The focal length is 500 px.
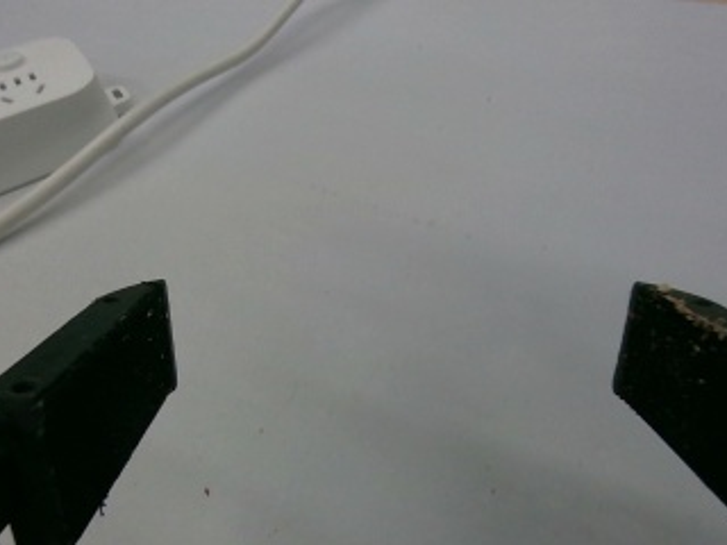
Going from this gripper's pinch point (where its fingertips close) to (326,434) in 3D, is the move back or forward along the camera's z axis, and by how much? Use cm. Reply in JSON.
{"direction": "forward", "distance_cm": 2.3}

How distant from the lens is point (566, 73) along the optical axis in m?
0.257

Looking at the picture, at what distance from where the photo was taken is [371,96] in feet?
0.818

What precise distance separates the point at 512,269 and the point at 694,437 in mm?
96

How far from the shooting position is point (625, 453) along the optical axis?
5.16 inches

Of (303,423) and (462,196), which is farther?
(462,196)

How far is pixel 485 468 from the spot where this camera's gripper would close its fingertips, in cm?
5.5

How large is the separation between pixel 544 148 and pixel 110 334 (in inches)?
7.71

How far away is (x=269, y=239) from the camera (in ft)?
0.606

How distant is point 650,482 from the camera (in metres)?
0.126

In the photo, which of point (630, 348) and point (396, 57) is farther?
point (396, 57)

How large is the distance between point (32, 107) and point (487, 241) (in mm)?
190

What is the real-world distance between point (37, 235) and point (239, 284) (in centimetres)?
9.0

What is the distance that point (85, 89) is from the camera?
20.7 cm

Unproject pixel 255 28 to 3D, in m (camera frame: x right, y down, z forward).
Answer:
(-0.069, -0.155, 0.309)

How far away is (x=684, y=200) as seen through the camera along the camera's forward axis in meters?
0.192

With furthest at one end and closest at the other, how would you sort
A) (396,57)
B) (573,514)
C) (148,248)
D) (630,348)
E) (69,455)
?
1. (396,57)
2. (148,248)
3. (573,514)
4. (630,348)
5. (69,455)

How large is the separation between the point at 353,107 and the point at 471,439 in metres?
0.170

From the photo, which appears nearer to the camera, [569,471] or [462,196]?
[569,471]

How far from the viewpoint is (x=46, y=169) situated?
8.36 inches

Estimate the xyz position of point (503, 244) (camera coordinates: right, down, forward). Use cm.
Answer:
(5.0, -1.0, 18.0)

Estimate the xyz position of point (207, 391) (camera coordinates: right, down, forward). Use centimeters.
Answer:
(-4.6, 3.5, 14.5)

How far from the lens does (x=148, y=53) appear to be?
0.293 meters

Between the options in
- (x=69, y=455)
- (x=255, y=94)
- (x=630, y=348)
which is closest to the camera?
(x=69, y=455)

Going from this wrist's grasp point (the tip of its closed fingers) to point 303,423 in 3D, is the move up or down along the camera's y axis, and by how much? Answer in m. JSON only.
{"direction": "down", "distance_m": 0.036}

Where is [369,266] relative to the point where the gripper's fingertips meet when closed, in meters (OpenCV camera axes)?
(-0.003, -0.008, 0.062)

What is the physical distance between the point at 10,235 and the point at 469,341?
0.593 feet
